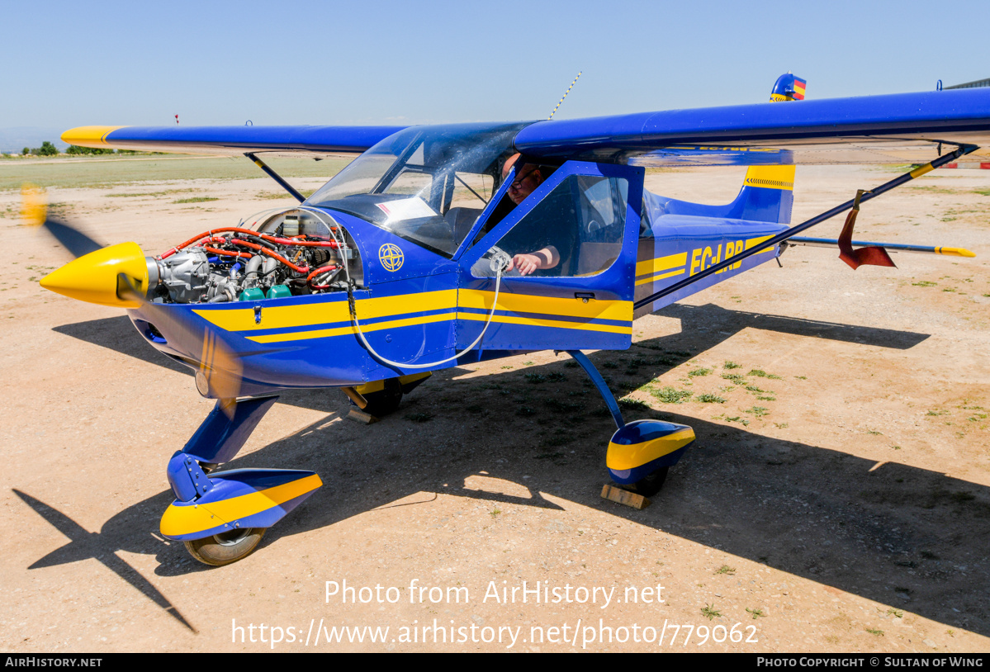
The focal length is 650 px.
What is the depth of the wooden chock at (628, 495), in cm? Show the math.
Edge pixels: (601, 490), (648, 504)
Real size ≈ 37.4 cm
Size in the image = sqrt((648 - 601)^2 + (504 - 490)^2) = 49 px
Distance from the camera = focal length * real size / size in the image = 650 * 37.4 / 49 = 496.1 cm
